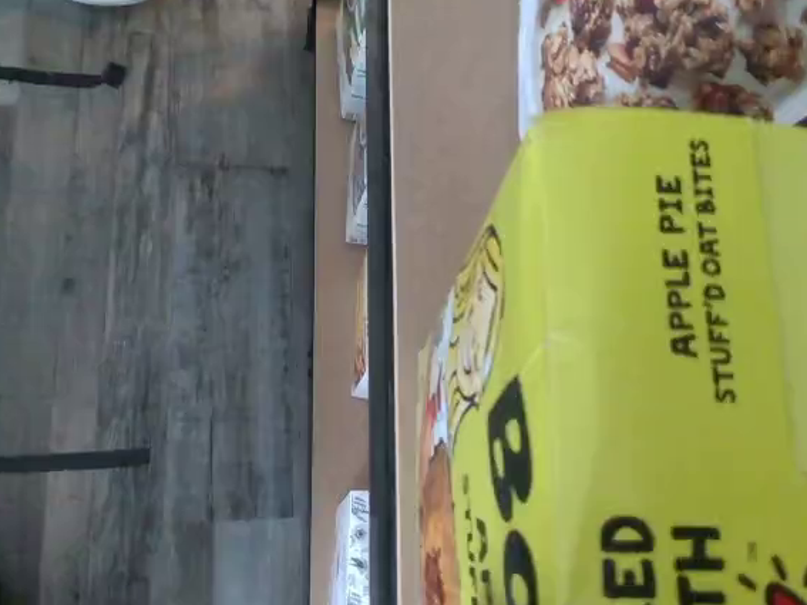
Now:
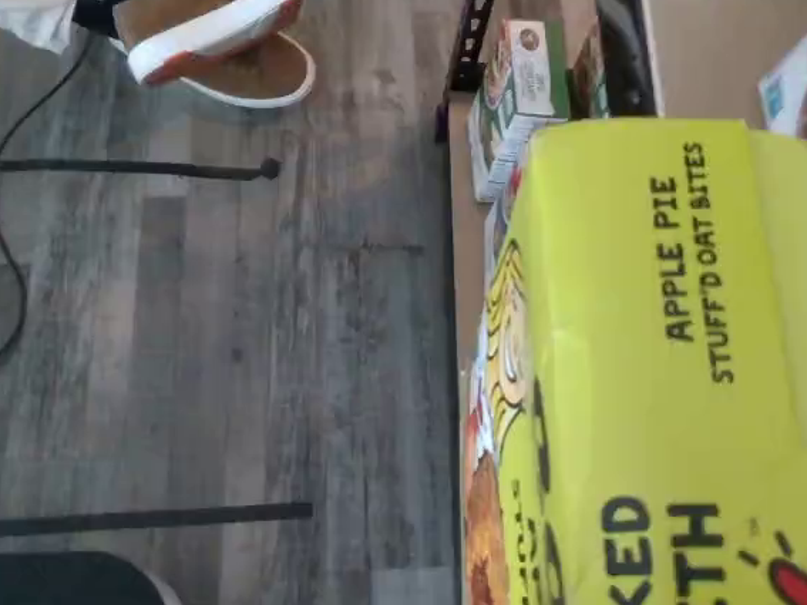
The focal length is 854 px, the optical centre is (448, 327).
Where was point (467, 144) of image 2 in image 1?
[335, 54]
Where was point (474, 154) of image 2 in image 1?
[340, 65]
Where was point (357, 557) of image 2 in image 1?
[199, 507]
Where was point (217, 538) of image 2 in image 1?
[40, 488]
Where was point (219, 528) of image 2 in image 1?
[44, 477]
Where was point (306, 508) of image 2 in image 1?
[143, 455]
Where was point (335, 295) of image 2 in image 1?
[184, 220]
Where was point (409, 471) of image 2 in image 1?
[261, 415]
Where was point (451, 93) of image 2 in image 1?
out of view
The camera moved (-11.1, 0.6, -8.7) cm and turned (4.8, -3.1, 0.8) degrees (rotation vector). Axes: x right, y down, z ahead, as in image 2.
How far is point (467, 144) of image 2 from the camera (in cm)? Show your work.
In image 1: (335, 54)
Lens distortion: small
With the camera's turn undone = (335, 54) rotated by (-4.8, 3.1, -0.8) degrees = (381, 134)
Parallax in x = 381 - 467 = -86 px
Pixels from centre = 381 - 448 = -67 px
Depth = (focal length * move right - pixels from centre * move ahead) / parallax = (854 * (-11.1) - (-67) * (-8.7)) / (-86) = (-9479.4 - 582.9) / (-86) = -10062.3 / (-86) = 117.0 cm
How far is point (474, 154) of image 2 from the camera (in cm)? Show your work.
In image 1: (340, 65)
Lens distortion: small
With the camera's turn undone = (340, 65) rotated by (-4.8, 3.1, -0.8) degrees = (385, 144)
Parallax in x = 385 - 474 = -89 px
Pixels from centre = 385 - 448 = -63 px
Depth = (focal length * move right - pixels from centre * move ahead) / parallax = (854 * (-11.1) - (-63) * (-8.7)) / (-89) = (-9479.4 - 548.1) / (-89) = -10027.5 / (-89) = 112.7 cm
